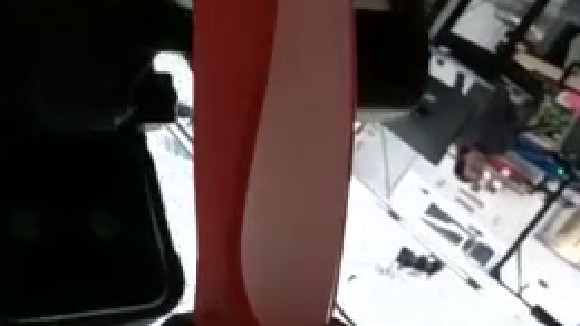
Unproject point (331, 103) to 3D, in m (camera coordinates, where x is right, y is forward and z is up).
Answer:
(0.005, 0.089, 0.007)

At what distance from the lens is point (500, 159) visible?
4.567 metres

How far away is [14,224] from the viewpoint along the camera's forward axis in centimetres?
15.2

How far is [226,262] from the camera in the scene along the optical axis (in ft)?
0.291

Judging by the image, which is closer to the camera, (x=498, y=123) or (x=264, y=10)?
(x=264, y=10)

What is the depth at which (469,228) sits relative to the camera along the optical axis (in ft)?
15.440

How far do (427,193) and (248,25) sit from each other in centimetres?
484.9

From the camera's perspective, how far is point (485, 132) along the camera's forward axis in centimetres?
439.1

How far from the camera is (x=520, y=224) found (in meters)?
4.546

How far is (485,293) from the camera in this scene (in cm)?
479.0

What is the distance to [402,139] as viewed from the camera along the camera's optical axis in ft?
15.162

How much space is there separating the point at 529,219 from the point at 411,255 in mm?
794

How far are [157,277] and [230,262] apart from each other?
0.083m

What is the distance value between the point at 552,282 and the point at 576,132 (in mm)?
1058

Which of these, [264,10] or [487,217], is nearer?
[264,10]

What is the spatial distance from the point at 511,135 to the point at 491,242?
0.703 meters

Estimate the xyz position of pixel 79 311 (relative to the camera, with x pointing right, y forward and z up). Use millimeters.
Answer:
(-47, 154, -33)

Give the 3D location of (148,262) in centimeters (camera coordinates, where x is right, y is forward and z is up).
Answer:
(-3.3, 16.6, -2.3)

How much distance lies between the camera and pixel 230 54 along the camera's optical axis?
9.1 centimetres

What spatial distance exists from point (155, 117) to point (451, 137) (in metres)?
4.350
